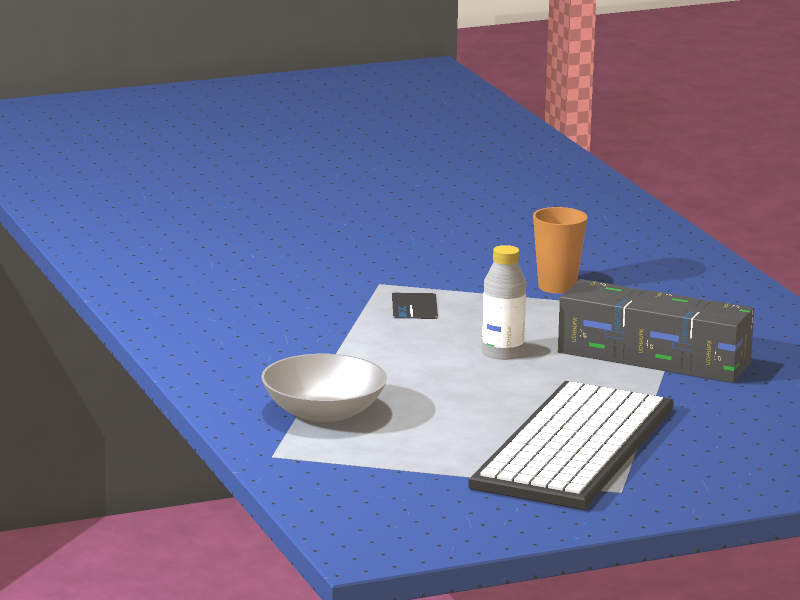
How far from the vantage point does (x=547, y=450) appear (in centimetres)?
343.4

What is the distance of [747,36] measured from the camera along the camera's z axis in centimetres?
752.6

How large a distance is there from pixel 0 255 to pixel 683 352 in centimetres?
139.4

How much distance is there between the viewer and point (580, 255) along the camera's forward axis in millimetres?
3929

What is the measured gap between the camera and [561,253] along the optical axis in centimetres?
390.8

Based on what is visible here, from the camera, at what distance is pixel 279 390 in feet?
11.73

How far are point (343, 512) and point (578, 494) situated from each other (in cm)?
24.6

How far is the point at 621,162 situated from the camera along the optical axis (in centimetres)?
662.0

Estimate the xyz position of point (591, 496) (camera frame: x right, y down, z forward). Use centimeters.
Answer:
(20.1, 20.6, 334.5)

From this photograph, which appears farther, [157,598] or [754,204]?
[754,204]

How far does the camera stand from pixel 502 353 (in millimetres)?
3720

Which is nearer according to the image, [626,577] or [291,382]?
[291,382]

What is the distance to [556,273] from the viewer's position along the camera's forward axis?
3921 mm

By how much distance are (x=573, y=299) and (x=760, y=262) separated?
2.40 meters

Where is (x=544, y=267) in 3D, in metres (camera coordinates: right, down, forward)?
(0.177, -0.040, 3.924)

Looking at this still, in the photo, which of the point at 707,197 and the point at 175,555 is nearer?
the point at 175,555

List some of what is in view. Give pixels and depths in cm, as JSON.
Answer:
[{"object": "card", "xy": [414, 306], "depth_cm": 387.8}, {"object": "bowl", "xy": [324, 385], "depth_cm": 360.7}]

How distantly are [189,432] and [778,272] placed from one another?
8.731ft
